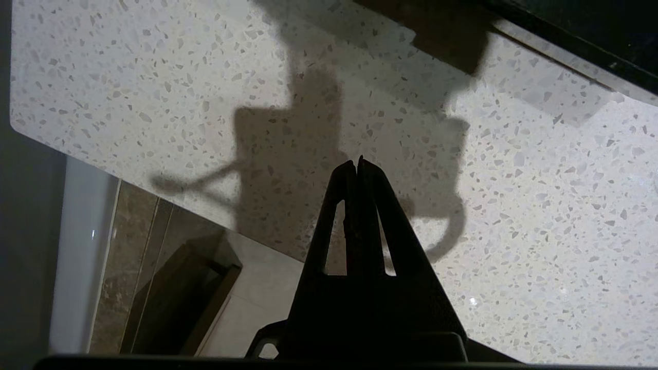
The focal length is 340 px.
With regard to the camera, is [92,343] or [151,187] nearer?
[151,187]

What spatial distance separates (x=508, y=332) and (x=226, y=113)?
0.708 ft

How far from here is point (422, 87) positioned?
159mm

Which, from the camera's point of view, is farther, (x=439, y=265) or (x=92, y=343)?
(x=92, y=343)

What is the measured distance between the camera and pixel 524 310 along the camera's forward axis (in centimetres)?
20.2

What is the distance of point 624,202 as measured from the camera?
0.168m

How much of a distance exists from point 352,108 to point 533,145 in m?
0.091

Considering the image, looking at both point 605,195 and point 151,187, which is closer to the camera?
point 605,195

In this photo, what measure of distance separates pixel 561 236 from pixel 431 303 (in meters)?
0.147

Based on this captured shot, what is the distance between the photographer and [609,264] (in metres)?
0.183

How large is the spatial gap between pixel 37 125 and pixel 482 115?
0.247 metres

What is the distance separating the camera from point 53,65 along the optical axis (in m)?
0.179

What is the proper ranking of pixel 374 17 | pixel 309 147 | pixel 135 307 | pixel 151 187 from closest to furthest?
pixel 374 17 → pixel 309 147 → pixel 151 187 → pixel 135 307

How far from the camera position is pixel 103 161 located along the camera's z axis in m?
0.199

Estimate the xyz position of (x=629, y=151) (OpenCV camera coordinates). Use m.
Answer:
(0.144, -0.017, 0.157)

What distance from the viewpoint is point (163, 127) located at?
0.608 feet

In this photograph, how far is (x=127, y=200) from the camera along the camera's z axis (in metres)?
0.527

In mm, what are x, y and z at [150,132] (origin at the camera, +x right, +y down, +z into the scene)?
(-99, -31, 187)

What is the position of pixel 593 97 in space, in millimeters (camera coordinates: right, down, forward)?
(122, -41, 151)

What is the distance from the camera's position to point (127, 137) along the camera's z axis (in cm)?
19.1

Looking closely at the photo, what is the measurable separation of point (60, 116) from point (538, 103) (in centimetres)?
25.4

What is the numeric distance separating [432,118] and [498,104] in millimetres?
31

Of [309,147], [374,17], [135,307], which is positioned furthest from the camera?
[135,307]
